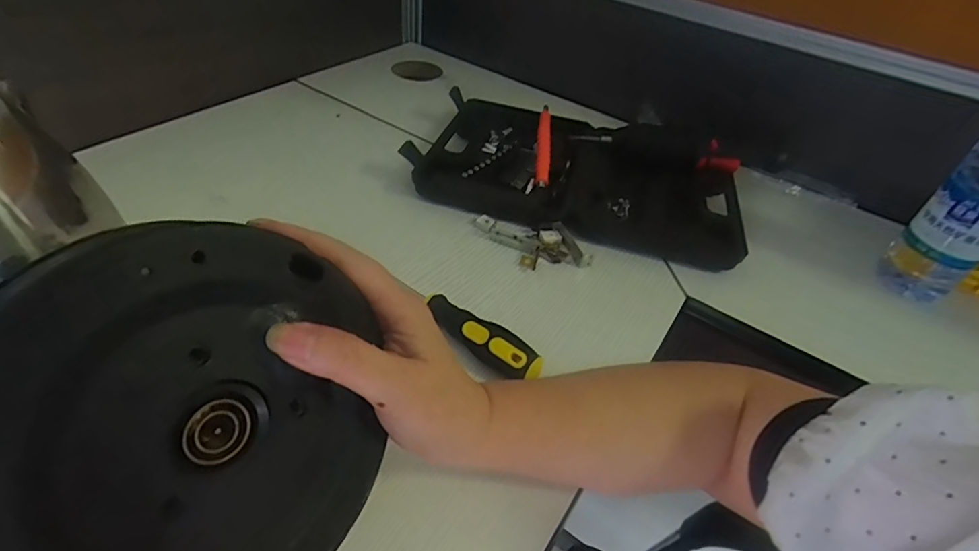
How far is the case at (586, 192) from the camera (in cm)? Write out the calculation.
Edge pixels: (397, 150), (743, 231)
Actual size: about 39.6 cm
Apparent size = sqrt((743 - 397)^2 + (231 - 150)^2) = 355 px
Focal length: about 490 px
Depth = focal length * actual size / apparent size = 490 * 39.6 / 355 = 54.7 cm
